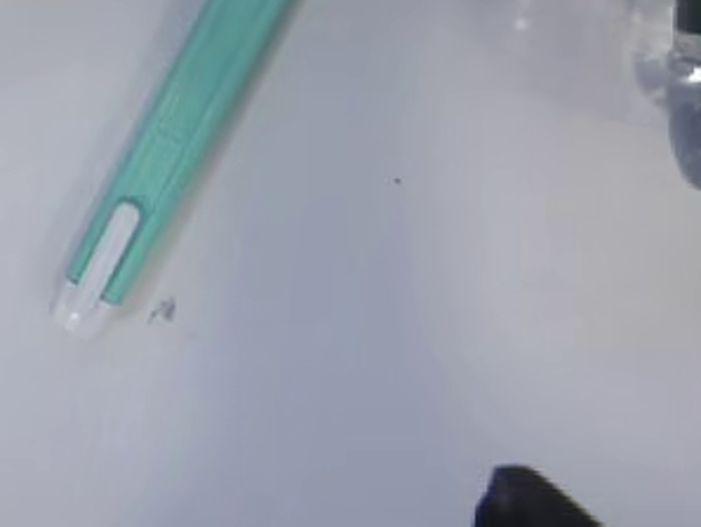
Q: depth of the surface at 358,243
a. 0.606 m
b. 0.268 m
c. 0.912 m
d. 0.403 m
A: b.
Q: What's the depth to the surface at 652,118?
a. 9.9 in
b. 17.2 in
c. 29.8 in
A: a.
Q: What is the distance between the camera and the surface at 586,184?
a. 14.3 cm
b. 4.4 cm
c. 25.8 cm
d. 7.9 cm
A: c.
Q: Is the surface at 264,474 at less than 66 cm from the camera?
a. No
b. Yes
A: b.
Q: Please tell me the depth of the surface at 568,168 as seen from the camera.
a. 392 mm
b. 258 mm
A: b.
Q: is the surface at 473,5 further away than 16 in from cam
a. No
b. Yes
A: a.
